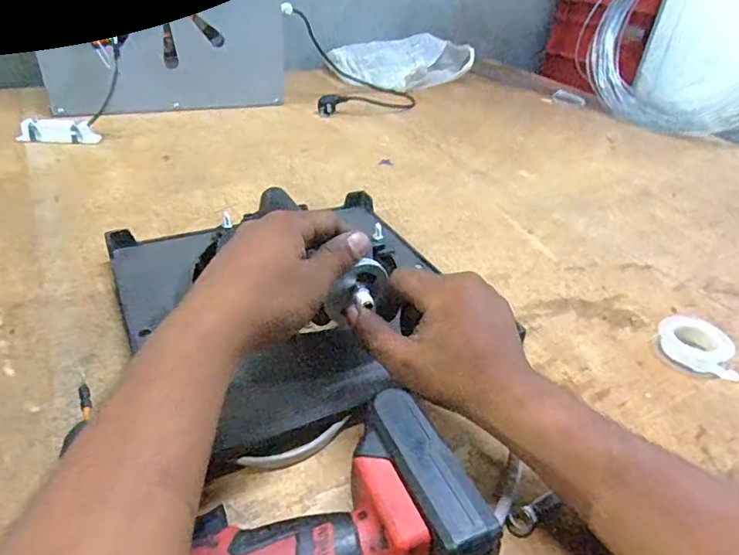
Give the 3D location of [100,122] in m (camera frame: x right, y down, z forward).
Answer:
(-0.440, -0.253, 0.860)

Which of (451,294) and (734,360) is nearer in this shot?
(451,294)

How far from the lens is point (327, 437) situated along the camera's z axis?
1.238 feet

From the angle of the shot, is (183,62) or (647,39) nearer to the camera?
(183,62)

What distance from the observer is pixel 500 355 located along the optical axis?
322mm

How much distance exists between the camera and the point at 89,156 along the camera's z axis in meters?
0.762

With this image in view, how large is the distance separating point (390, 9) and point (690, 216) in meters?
1.014

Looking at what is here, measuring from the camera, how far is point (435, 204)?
72.3cm

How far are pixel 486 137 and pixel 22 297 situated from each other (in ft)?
2.508

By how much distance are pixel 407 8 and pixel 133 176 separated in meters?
1.028

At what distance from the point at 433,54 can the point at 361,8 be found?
25.3cm

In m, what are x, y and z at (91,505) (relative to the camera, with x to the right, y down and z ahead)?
(-0.108, 0.088, 0.204)

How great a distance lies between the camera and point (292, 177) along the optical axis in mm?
763

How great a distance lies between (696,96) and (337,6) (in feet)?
3.056

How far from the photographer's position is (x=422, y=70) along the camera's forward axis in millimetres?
1195

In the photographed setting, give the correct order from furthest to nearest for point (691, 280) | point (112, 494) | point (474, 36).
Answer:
point (474, 36) → point (691, 280) → point (112, 494)

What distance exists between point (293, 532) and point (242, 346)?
10.0 cm

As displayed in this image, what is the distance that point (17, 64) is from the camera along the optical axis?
0.995m

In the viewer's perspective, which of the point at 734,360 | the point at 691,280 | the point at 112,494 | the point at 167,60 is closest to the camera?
the point at 112,494

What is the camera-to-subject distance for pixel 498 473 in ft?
1.195

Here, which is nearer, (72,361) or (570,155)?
(72,361)

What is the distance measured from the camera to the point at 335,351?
415 mm

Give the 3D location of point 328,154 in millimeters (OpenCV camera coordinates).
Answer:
(-65, -197, 840)
